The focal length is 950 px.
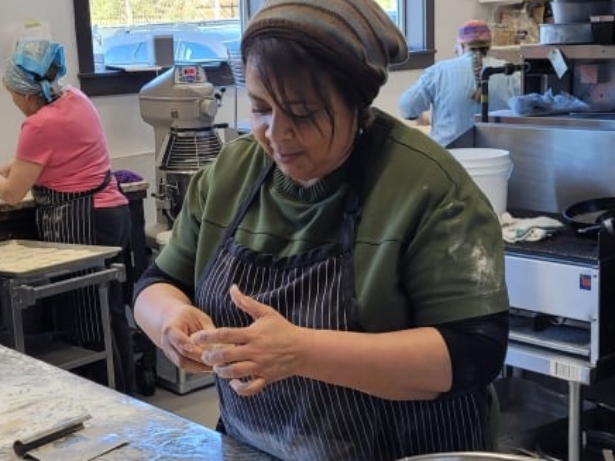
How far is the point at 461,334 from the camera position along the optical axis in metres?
1.24

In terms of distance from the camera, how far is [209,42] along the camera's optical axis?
17.7 ft

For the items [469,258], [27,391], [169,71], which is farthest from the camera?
[169,71]

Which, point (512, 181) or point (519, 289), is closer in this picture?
point (519, 289)

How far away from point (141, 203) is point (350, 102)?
3297mm

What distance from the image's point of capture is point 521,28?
6573 millimetres

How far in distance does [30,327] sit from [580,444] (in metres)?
2.73

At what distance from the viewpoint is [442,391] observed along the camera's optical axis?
1.24 meters

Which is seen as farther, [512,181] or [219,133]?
[219,133]

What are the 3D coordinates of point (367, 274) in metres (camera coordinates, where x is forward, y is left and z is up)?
(1.30, -0.08, -0.06)

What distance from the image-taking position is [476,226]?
50.0 inches

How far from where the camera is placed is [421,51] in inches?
245

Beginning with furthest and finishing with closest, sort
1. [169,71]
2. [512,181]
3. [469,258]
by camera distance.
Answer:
1. [169,71]
2. [512,181]
3. [469,258]

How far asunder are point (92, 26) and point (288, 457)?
3.89 m

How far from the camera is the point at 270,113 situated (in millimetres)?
1260

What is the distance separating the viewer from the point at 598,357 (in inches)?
111

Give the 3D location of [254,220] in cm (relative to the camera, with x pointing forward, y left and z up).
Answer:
(144, 8, 1)

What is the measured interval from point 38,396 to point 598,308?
1708 mm

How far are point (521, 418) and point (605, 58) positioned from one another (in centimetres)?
136

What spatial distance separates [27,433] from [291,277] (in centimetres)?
56

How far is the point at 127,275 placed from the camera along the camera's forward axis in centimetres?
435

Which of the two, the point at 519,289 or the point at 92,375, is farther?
the point at 92,375

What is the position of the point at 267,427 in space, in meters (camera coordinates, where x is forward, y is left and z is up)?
(1.44, 0.06, -0.30)
